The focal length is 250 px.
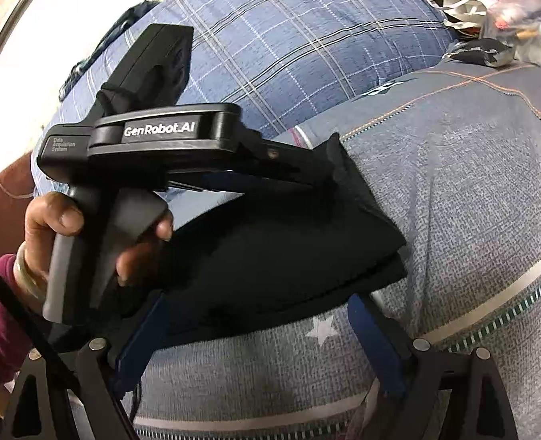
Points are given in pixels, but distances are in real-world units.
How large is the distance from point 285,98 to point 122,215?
0.387 meters

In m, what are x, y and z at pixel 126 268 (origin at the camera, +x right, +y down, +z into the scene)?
(-0.085, 0.029, 0.126)

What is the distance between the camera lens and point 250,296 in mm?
131

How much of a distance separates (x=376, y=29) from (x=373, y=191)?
42.1 centimetres

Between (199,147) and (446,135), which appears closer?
(199,147)

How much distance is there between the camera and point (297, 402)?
9.5 centimetres

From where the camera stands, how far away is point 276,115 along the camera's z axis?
43.6 centimetres

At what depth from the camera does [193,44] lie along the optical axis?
1.285 feet

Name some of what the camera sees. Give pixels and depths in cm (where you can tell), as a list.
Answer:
- grey bedspread (481, 197)
- large blue plaid pillow (282, 40): 37.1 cm
- black pants (285, 253): 13.4 cm

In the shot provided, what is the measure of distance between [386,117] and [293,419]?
260mm

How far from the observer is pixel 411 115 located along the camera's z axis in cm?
19.1

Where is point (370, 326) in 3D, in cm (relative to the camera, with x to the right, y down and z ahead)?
(4.1, 4.3, 8.7)

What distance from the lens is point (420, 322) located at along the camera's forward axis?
0.090 meters

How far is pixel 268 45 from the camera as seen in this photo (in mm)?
378

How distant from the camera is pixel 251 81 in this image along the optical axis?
408 mm

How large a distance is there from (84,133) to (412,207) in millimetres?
183

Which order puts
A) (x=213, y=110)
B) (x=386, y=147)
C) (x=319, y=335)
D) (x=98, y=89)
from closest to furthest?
(x=213, y=110)
(x=319, y=335)
(x=386, y=147)
(x=98, y=89)

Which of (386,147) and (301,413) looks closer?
(301,413)
